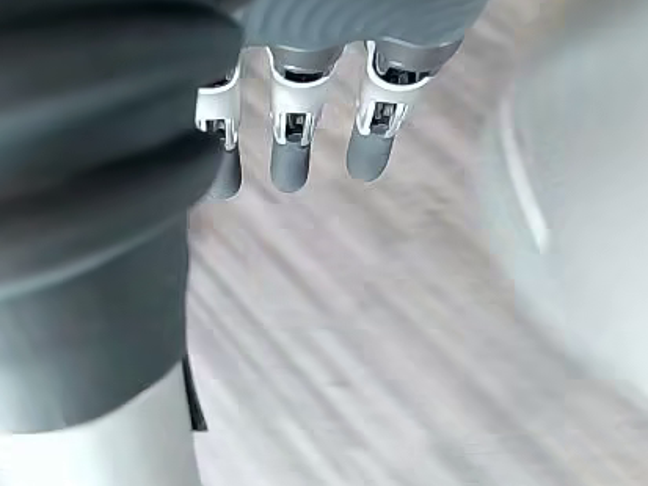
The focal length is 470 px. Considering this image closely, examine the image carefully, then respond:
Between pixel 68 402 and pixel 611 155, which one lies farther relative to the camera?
pixel 611 155

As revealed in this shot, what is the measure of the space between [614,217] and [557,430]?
44.6cm

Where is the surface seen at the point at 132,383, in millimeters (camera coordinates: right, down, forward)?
(-27, 20, 64)

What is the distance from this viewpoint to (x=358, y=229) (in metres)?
0.647

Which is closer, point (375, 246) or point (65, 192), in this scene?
point (65, 192)

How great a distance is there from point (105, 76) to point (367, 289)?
1.995 feet

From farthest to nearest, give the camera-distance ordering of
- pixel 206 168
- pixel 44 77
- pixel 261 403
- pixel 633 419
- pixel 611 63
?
pixel 261 403 > pixel 633 419 > pixel 611 63 > pixel 206 168 > pixel 44 77

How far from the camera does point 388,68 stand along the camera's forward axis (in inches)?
5.22

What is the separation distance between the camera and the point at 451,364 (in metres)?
0.613

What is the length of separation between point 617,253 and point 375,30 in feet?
0.540

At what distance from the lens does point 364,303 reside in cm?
64.9

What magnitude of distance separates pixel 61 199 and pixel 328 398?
0.662 metres

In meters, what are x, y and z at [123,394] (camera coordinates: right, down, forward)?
(-0.028, 0.021, 0.064)

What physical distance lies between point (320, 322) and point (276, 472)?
0.237m

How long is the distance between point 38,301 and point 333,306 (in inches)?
24.32

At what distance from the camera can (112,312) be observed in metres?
0.060

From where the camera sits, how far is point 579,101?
0.209 m

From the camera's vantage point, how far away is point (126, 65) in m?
0.050

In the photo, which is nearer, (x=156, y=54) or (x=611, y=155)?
(x=156, y=54)

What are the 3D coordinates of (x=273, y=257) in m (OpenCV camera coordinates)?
(-0.075, 0.022, 0.695)

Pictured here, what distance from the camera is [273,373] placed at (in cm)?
70.2

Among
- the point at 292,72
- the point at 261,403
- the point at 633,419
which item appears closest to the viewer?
the point at 292,72

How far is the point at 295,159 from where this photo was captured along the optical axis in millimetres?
185
